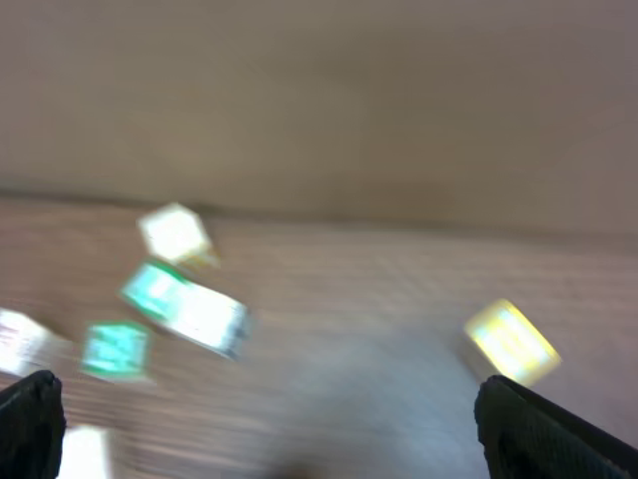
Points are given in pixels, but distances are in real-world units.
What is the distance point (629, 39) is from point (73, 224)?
354 millimetres

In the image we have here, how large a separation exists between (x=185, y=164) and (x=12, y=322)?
0.149 metres

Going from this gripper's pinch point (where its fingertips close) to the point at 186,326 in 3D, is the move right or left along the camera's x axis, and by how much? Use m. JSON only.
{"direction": "left", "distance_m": 0.069}

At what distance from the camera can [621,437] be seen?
239mm

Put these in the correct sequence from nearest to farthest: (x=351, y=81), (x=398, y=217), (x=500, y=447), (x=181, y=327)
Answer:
(x=500, y=447), (x=351, y=81), (x=181, y=327), (x=398, y=217)

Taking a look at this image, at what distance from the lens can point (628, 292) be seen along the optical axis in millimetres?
275

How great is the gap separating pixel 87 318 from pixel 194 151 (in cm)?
14.1

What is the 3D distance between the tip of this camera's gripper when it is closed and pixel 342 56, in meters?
0.151

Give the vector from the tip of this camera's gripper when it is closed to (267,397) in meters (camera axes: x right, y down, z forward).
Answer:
(-0.022, 0.060, 0.163)

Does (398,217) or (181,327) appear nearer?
(181,327)

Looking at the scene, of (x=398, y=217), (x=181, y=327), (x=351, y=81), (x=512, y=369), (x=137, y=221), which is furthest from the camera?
(x=137, y=221)

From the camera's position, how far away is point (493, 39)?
176mm

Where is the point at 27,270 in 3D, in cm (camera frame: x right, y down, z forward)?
(-22.3, 2.4, 30.9)

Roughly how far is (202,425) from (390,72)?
0.218m

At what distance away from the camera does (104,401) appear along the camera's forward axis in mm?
260

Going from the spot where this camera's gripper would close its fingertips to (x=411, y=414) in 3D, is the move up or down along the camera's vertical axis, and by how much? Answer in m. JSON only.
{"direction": "down", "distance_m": 0.064}

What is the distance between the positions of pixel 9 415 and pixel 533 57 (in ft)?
0.681

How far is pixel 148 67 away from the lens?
0.688ft

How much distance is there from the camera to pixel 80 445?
0.220 m

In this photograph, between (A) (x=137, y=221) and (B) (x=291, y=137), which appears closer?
(B) (x=291, y=137)

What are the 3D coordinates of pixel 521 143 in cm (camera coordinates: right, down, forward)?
(10.1, -4.9, 22.5)

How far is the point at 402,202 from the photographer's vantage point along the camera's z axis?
0.937 ft

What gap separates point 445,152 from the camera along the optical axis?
23.8cm

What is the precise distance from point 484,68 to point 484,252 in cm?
13.7

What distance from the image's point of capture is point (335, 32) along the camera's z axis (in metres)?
0.180

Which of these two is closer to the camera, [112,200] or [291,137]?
[291,137]

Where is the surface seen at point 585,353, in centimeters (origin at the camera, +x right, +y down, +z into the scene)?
(15.1, 6.5, 26.0)
